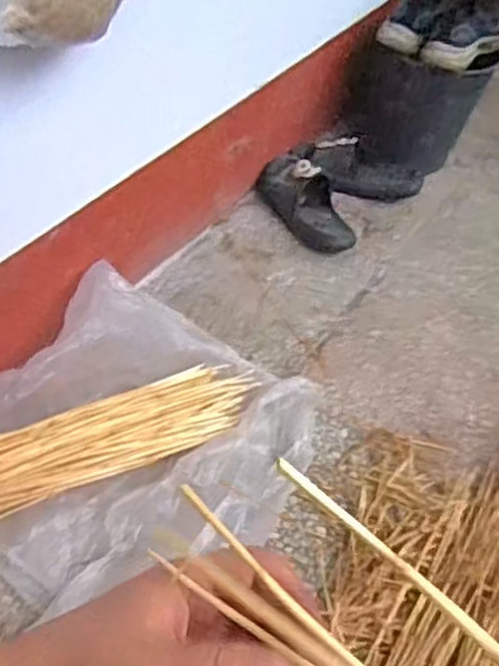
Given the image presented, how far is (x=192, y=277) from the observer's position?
51.59 inches

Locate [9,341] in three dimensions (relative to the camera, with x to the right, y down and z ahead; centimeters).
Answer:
(-35.8, 1.3, 99.9)

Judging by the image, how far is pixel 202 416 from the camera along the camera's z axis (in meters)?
1.030

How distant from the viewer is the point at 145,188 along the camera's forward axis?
1138 millimetres

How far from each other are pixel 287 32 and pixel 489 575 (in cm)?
94.0

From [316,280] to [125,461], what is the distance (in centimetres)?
59.6

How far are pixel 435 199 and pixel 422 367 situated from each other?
553 mm

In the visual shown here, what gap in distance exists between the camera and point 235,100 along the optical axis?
1245 millimetres

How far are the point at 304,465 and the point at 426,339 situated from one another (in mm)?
375

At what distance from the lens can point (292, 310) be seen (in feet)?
4.239

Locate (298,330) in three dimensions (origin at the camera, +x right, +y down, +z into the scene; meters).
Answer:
(0.077, 0.002, 1.260)

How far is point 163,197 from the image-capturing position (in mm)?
1201

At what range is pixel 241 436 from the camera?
974 millimetres

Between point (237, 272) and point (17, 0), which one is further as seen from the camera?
point (237, 272)

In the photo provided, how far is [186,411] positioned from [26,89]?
0.481m

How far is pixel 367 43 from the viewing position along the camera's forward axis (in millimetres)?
1621

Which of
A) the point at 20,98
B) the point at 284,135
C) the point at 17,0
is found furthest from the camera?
the point at 284,135

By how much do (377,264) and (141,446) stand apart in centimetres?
68.7

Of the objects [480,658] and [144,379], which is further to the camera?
[144,379]

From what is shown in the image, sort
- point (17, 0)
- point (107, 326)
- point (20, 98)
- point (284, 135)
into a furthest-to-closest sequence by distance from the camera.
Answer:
point (284, 135)
point (107, 326)
point (20, 98)
point (17, 0)

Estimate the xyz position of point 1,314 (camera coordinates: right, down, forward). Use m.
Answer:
(-0.348, -0.026, 0.943)

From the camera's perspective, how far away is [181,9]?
0.984m

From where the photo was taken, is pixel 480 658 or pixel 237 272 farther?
pixel 237 272
